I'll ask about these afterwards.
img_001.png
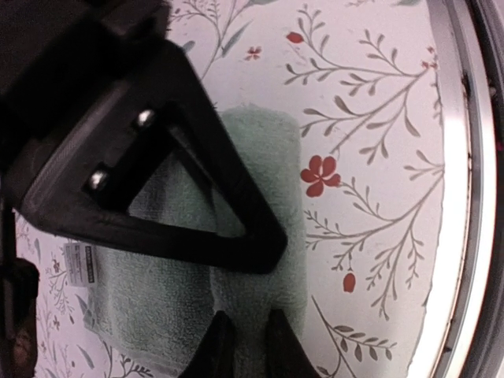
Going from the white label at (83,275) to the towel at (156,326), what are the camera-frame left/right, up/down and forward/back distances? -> right 6 centimetres; down 2 centimetres; back 2 centimetres
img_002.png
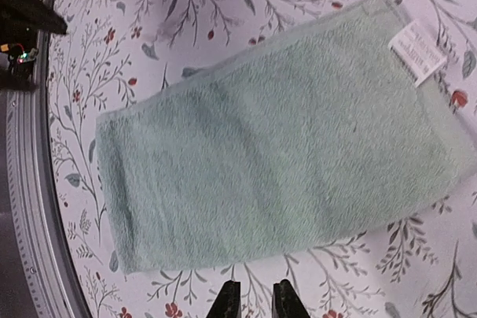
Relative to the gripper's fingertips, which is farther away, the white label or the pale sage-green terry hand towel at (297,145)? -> the white label
